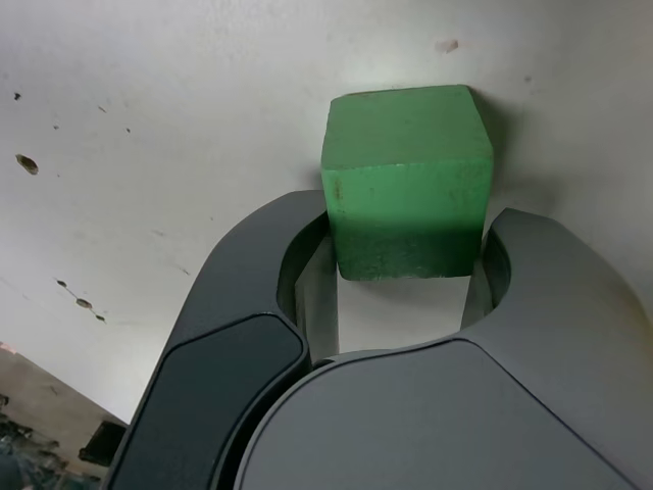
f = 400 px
Quick one: how much further out is point (135, 126) than point (571, 79)?
0.042 m
Let me know the depth of point (497, 54).
0.103 m
Guess how far point (270, 356) is from the lens.
0.068 m
